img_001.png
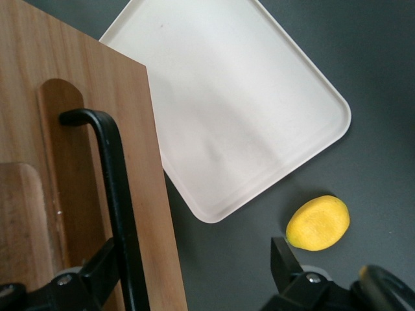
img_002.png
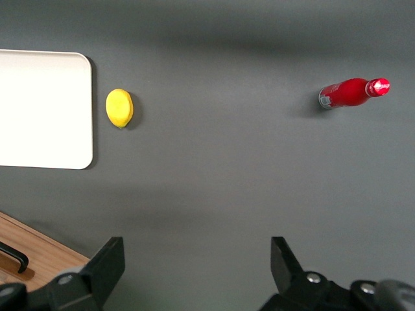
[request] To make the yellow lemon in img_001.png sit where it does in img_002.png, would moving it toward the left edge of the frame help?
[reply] yes
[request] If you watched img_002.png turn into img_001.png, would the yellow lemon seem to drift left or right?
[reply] right
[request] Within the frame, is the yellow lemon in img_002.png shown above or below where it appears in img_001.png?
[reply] above
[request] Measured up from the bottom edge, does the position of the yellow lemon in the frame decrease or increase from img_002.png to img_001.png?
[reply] decrease
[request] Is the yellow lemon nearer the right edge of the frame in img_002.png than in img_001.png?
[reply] no
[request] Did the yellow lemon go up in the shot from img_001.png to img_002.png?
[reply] yes
